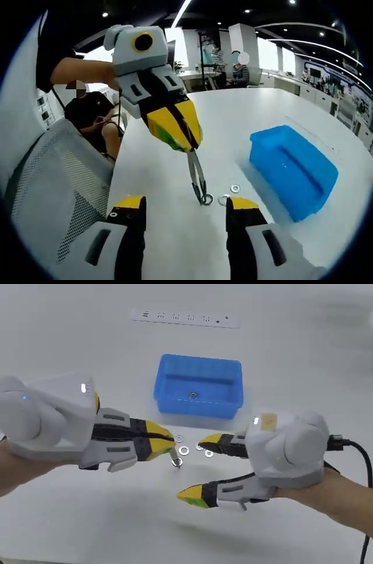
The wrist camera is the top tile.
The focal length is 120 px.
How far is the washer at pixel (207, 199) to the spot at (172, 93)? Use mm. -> Somewhere around 147 mm.
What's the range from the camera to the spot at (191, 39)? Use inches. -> It's about 123.9 in away.
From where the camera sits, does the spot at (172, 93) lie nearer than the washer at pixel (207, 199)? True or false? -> True.
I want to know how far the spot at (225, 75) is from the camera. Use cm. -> Estimated at 199.5 cm.
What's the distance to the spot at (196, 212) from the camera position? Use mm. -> Around 148 mm.
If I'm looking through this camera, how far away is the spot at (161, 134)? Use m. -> Close to 0.111 m.
